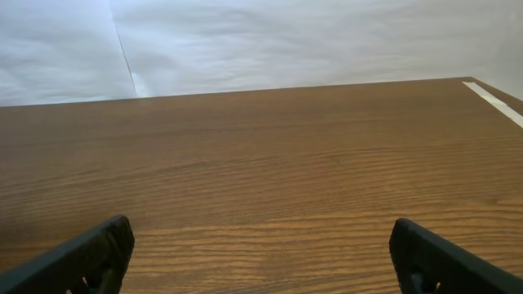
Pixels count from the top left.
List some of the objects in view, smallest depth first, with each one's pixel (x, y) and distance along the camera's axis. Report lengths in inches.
1. white tape strip: [517, 118], 18.8 in
2. white paper sheet: [51, 51], 21.3 in
3. white paper sheet: [171, 46], 21.9 in

